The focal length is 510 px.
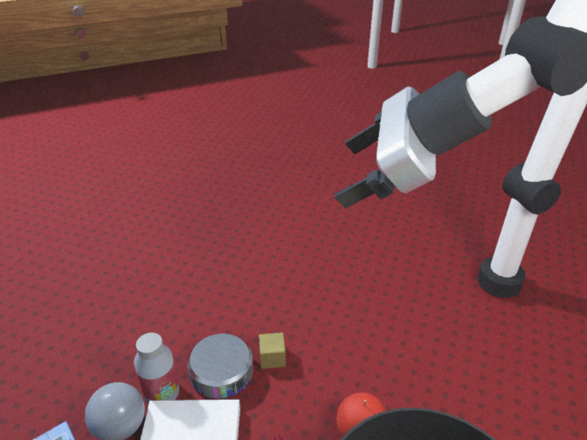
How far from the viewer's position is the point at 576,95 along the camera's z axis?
62.0 centimetres

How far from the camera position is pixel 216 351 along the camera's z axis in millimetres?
678

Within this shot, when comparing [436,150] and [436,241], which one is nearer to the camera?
[436,150]

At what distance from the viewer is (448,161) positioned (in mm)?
1143

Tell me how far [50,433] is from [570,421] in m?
0.625

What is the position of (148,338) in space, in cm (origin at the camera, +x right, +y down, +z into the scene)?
(-17.4, 14.2, 61.5)

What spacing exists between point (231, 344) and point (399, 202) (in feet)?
1.588

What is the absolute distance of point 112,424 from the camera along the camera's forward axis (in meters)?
0.577

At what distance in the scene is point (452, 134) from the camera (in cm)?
47.8

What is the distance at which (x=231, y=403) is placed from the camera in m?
0.632

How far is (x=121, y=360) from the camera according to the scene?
2.324 feet

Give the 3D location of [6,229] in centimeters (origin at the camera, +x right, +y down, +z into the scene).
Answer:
(-52.5, 1.7, 94.2)

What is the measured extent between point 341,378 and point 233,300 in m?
0.212

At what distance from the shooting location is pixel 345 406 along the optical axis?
1.962ft

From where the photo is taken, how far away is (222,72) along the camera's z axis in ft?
5.124

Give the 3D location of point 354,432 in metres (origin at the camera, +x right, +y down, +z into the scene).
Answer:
(0.060, 0.211, 0.507)

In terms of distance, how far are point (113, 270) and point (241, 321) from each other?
0.248m

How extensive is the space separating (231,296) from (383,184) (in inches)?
15.71

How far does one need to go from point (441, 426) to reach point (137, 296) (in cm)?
49.5
